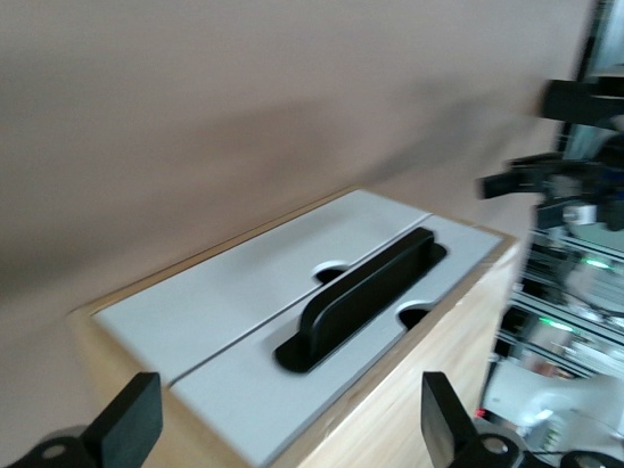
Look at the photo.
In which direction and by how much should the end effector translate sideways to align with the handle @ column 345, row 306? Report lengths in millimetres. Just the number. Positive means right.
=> +27
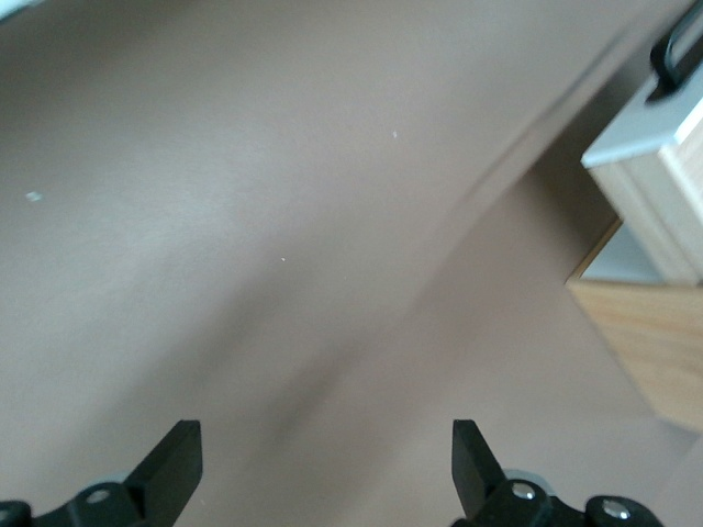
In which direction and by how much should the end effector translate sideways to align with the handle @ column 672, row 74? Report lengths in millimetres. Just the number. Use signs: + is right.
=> +259
